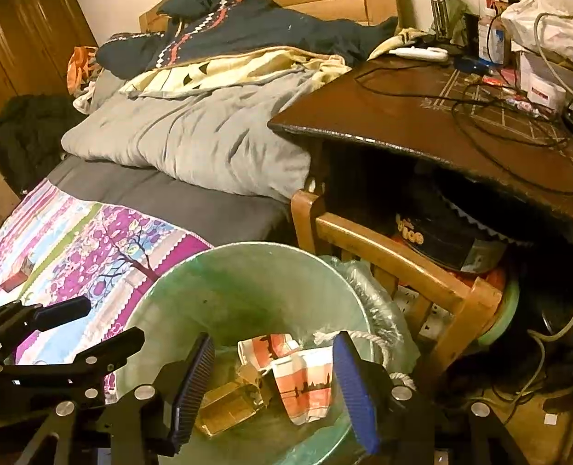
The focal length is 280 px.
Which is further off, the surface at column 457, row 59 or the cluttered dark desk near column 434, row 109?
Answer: surface at column 457, row 59
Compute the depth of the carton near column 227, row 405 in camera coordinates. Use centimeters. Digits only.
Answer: 26.7
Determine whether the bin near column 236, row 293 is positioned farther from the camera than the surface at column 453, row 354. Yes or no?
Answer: Yes
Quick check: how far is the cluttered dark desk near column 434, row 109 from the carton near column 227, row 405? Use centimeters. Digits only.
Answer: 47.4
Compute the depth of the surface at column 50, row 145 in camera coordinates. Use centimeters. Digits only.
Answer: 131.0
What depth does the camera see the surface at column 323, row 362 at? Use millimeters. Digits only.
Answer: 303
